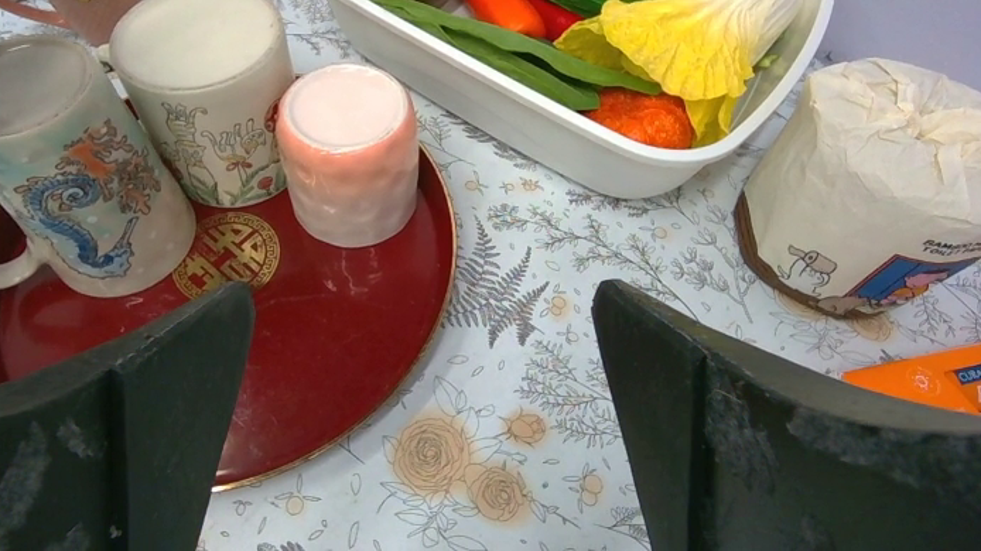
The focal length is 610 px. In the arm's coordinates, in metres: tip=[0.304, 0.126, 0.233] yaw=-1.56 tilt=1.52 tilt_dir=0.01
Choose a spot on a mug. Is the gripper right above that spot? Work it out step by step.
Mug: pixel (34, 119)
Where the gripper would land: (416, 498)
Error right in the picture ≈ -0.180 m
Error up in the picture ≈ 0.133 m
Picture right, in the arm's axes = (cos(yaw), sin(yaw)) = (cos(-1.56), sin(-1.56)) = (0.011, -1.000)
Picture up, in the arm's axes = (-sin(yaw), cos(yaw)) = (1.000, 0.011)
Move = error right * picture right + error up * picture up = -0.180 * (0.011, -1.000) + 0.133 * (1.000, 0.011) = (0.131, 0.181) m
Target = tip + move = (0.304, 0.126) + (0.131, 0.181) = (0.435, 0.307) m
Length of the move = sqrt(0.131^2 + 0.181^2) = 0.223 m
Lined up (within 0.02 m)? 0.223 >= 0.02, so no
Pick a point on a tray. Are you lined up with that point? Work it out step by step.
Tray: pixel (351, 303)
Where the gripper would land: (416, 498)
Error right in the picture ≈ -0.042 m
Error up in the picture ≈ 0.113 m
Picture right, in the arm's axes = (cos(yaw), sin(yaw)) = (cos(-1.56), sin(-1.56)) = (0.011, -1.000)
Picture up, in the arm's axes = (-sin(yaw), cos(yaw)) = (1.000, 0.011)
Move = error right * picture right + error up * picture up = -0.042 * (0.011, -1.000) + 0.113 * (1.000, 0.011) = (0.113, 0.043) m
Target = tip + move = (0.304, 0.126) + (0.113, 0.043) = (0.417, 0.169) m
Length of the move = sqrt(0.113^2 + 0.043^2) = 0.121 m
Lined up (within 0.02 m)? 0.121 >= 0.02, so no
